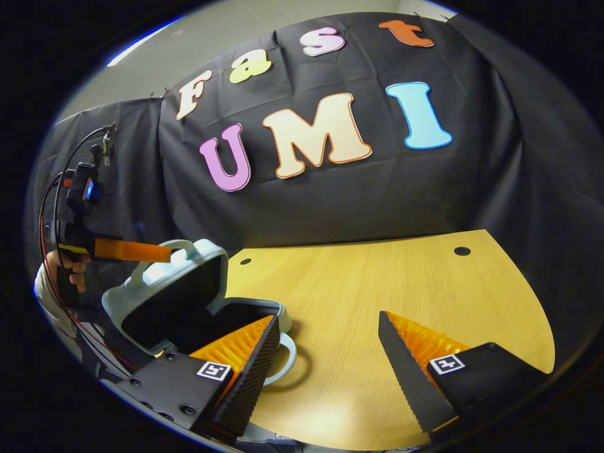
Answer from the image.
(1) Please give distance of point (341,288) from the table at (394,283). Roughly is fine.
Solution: 14 centimetres
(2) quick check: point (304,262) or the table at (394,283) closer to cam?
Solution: The table at (394,283)
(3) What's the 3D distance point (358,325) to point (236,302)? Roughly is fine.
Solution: 30 centimetres
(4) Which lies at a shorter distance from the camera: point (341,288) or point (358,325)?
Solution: Point (358,325)
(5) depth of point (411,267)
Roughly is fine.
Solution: 51 centimetres
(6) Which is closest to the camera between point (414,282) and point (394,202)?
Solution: Point (414,282)
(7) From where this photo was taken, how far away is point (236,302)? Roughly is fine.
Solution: 47 centimetres
